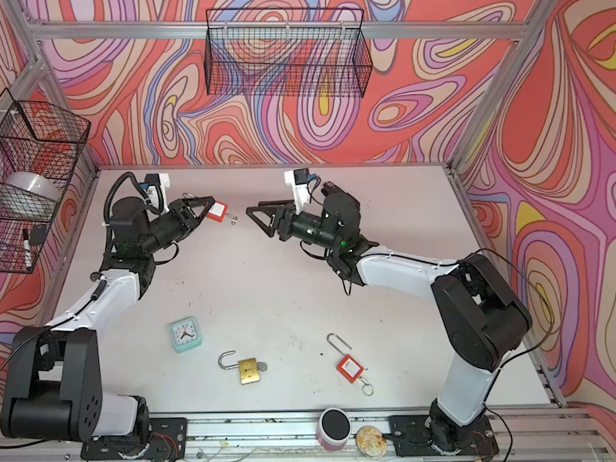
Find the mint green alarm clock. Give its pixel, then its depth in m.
(186, 337), 0.856 m
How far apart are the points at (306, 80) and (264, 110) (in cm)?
15.0
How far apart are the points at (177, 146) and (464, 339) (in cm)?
95.7
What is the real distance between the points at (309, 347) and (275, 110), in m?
0.664
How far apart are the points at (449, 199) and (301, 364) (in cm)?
69.7
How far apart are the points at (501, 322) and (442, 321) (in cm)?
7.0
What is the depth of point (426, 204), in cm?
114.8
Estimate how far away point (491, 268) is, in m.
0.526
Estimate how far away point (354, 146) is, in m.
1.240
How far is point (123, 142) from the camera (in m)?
1.207
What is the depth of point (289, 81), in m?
1.074
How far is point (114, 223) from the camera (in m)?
0.639
